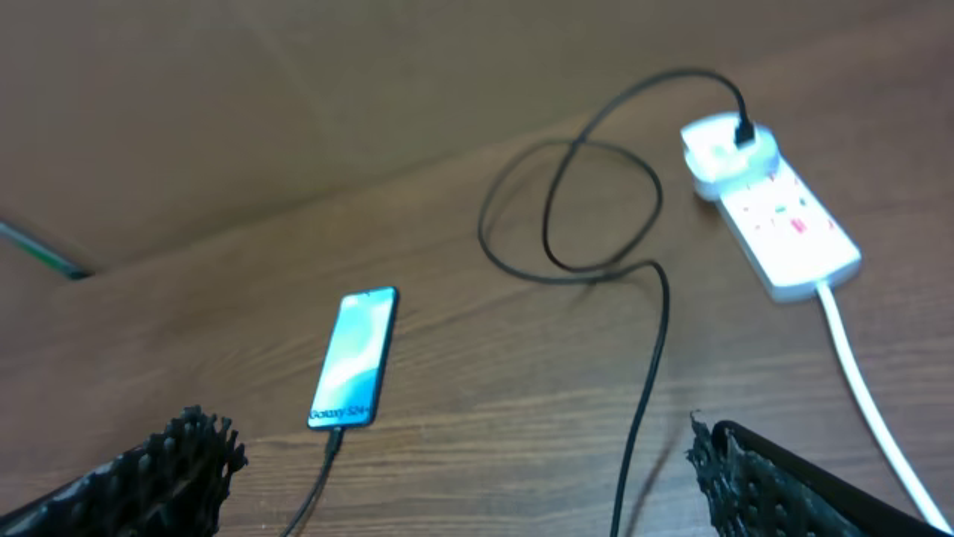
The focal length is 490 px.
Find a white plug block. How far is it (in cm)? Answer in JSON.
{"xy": [802, 254], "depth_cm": 36.0}
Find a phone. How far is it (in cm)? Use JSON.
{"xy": [352, 370], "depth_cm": 49.0}
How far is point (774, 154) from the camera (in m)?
0.40
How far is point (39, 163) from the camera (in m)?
0.72
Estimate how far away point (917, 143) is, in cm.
40.4
